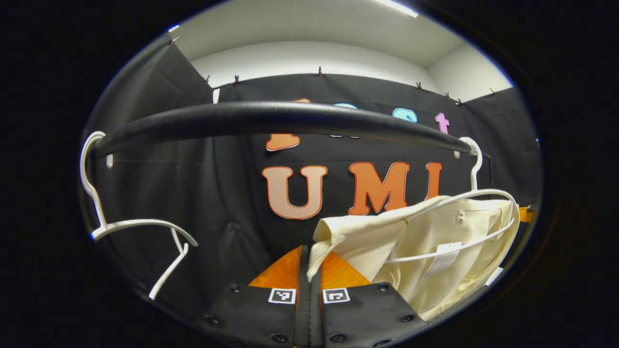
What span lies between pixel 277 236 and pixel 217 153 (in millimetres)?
595

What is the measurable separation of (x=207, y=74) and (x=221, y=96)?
9.97 inches

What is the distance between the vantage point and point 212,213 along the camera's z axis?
1.964 ft

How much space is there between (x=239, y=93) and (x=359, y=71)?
851 mm

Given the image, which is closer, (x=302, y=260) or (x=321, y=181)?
(x=302, y=260)

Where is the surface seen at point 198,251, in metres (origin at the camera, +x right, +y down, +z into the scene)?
(-0.454, 0.353, 0.438)

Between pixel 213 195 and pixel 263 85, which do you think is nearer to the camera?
pixel 213 195

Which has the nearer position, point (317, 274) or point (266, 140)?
point (317, 274)

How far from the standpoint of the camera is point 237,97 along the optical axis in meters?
0.832

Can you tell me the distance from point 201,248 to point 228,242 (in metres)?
0.190

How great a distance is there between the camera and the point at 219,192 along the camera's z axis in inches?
27.26

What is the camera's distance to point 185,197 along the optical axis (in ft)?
1.467

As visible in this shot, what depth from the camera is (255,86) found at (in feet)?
2.727

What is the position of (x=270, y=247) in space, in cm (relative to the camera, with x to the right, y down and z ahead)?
(-22.5, 47.7, 79.4)

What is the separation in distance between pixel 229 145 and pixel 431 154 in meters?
1.136

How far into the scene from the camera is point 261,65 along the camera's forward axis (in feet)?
2.819

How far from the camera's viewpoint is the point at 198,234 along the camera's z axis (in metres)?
0.470

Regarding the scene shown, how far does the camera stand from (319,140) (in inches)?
29.08

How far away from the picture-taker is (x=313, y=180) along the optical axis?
742 mm

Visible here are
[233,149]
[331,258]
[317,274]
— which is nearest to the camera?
[317,274]

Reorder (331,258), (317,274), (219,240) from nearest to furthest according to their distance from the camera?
(317,274)
(331,258)
(219,240)

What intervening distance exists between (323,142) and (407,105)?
2.105ft

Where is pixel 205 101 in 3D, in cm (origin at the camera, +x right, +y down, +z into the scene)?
(-56.5, -46.1, 61.5)
